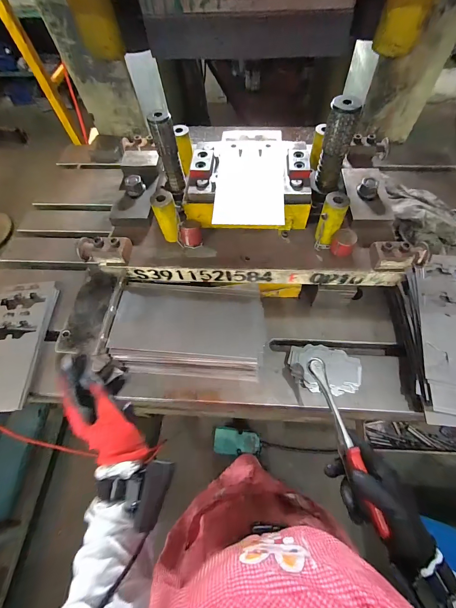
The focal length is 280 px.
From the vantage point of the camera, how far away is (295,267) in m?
0.52

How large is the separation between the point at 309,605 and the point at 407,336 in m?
0.46

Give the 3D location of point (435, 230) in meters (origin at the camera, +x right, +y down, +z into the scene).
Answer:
(0.498, -0.178, 0.627)

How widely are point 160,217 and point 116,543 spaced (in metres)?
0.45

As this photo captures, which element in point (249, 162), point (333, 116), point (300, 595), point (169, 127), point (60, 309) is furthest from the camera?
point (60, 309)

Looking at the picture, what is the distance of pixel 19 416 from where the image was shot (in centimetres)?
114.9

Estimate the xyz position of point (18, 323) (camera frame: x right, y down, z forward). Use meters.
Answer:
(-0.450, 0.037, 0.628)

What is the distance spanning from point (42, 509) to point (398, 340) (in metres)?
1.68

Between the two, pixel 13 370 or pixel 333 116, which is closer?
pixel 333 116

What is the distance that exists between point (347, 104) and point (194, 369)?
1.706ft

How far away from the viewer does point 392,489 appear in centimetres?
35.9

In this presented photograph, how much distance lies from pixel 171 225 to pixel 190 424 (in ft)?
3.54

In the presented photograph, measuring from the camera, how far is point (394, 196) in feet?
2.25

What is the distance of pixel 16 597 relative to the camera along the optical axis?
126.0 centimetres

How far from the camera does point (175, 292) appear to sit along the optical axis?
52.8 centimetres

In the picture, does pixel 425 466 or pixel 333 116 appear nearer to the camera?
pixel 333 116

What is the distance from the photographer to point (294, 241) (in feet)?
1.73

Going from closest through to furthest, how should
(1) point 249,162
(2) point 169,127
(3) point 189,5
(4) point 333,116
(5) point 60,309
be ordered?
(3) point 189,5 → (4) point 333,116 → (2) point 169,127 → (1) point 249,162 → (5) point 60,309

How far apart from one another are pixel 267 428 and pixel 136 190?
115.6 centimetres

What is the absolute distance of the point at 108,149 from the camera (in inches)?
36.14

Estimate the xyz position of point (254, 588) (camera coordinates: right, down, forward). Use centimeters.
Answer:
(2.2, 21.7, 22.8)

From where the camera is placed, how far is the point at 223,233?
534mm

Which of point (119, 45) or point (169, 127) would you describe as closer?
point (119, 45)
